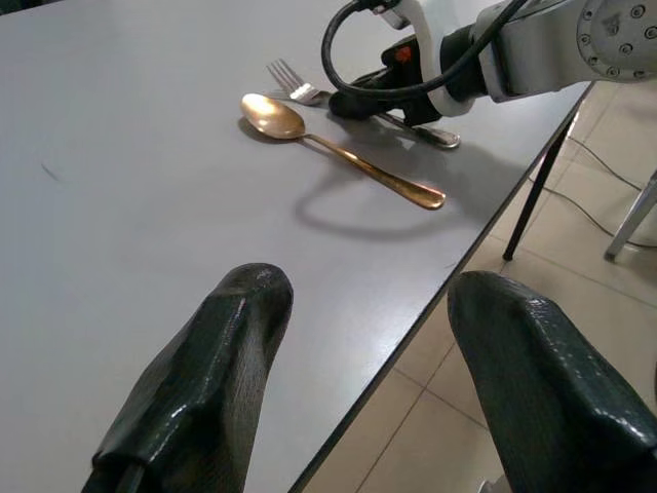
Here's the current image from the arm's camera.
(1) camera to the spot at column 4, row 244 distance pls
[centimetres] A rough figure will do.
Solution: roughly 24 cm
(2) Is the spot at column 196, row 234 nearer to the point the photo was taken from than the spot at column 288, row 310? (yes/no)
Solution: no
(3) How far away does the spot at column 300, row 441 sit from the point where this was shot? [centimetres] A rough figure will do.
Solution: roughly 16 cm
(4) Answer this for the image: the spot at column 299, row 64 closer to the camera than the spot at column 263, row 313? (yes/no)
Solution: no
(5) What's the depth of the spot at column 539, row 16 in this frame? [centimetres] A rough figure will do.
Solution: roughly 22 cm
